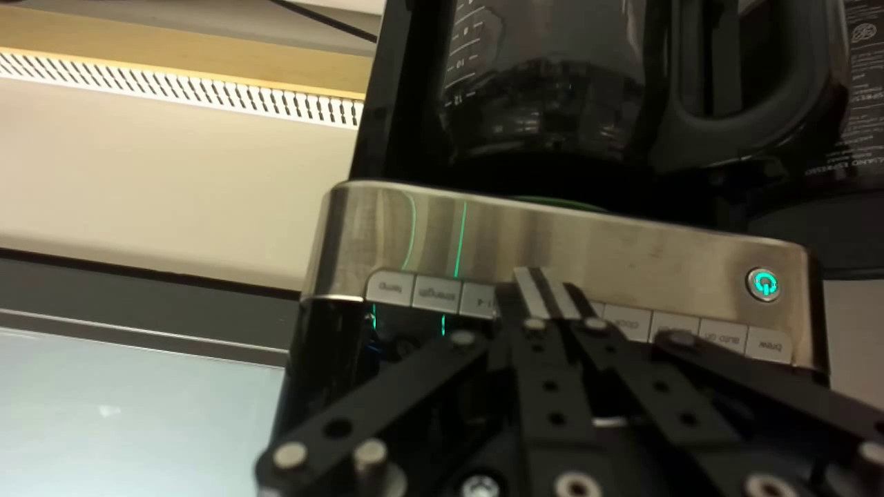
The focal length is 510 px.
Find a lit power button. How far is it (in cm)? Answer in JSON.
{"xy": [765, 284], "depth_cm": 18.0}
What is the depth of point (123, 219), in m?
0.528
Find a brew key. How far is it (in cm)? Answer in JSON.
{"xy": [769, 344], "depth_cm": 17.2}
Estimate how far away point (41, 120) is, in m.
0.564
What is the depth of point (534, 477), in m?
0.074
